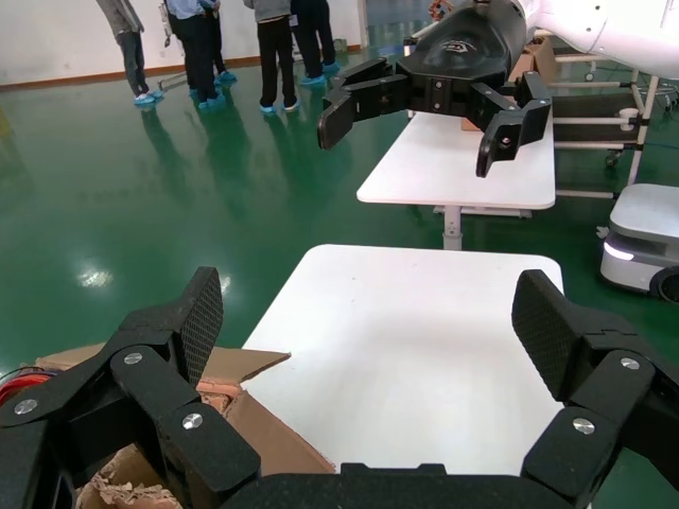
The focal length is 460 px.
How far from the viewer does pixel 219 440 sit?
0.083m

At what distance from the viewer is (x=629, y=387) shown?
0.311ft

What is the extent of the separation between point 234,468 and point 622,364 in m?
0.086

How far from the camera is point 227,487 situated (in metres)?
0.073

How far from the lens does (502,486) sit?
0.225 feet

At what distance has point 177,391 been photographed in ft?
0.313

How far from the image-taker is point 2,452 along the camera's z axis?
0.082 meters

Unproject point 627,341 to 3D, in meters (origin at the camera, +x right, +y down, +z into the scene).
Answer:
(0.073, 0.022, 0.114)

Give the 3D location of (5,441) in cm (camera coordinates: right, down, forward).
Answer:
(-6.1, 3.4, 8.4)

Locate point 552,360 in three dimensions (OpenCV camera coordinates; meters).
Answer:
(0.060, 0.030, 0.130)

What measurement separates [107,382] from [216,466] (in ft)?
0.144

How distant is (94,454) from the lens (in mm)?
101

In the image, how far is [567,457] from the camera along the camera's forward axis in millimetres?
77

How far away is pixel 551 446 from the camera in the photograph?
0.079m
